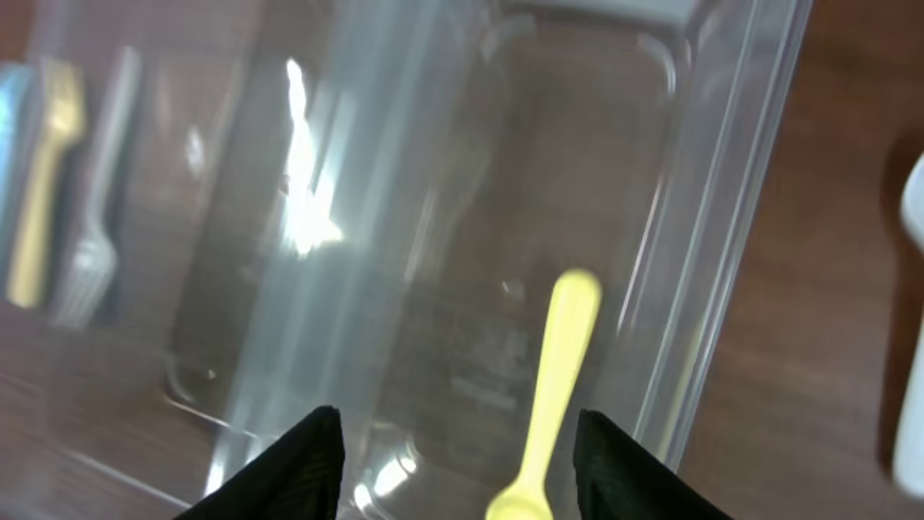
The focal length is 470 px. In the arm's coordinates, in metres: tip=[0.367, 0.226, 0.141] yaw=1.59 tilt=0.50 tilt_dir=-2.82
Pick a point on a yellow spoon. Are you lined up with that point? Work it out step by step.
Yellow spoon: at (559, 361)
Spot straight below the gripper: (506, 340)
Error right in the image ≈ 0.026 m
Error up in the image ≈ -0.008 m
Image right, in the arm's axes = (cos(yaw), sin(yaw)) = (cos(1.59), sin(1.59)) = (-0.019, 1.000)
Image up, in the arm's axes = (-sin(yaw), cos(yaw)) = (-1.000, -0.019)
Move = error right · image right + error up · image up = 0.026 · (-0.019, 1.000) + (-0.008) · (-1.000, -0.019) = (0.008, 0.026) m
Goal = tip + move = (0.367, 0.226) + (0.008, 0.026) = (0.375, 0.252) m
Length of the move = √(0.008² + 0.026²) = 0.027 m
Lined up (within 0.02 m)? 0.027 ≥ 0.02, so no
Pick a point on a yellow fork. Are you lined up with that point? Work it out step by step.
Yellow fork: at (62, 122)
Spot straight below the gripper: (506, 340)
Error right in the image ≈ -0.291 m
Error up in the image ≈ 0.134 m
Image right, in the arm's axes = (cos(yaw), sin(yaw)) = (cos(1.59), sin(1.59)) = (-0.019, 1.000)
Image up, in the arm's axes = (-sin(yaw), cos(yaw)) = (-1.000, -0.019)
Move = error right · image right + error up · image up = -0.291 · (-0.019, 1.000) + 0.134 · (-1.000, -0.019) = (-0.128, -0.294) m
Goal = tip + move = (0.367, 0.226) + (-0.128, -0.294) = (0.239, -0.068) m
Length of the move = √((-0.128)² + (-0.294)²) = 0.321 m
Lined up (within 0.02 m)? 0.321 ≥ 0.02, so no
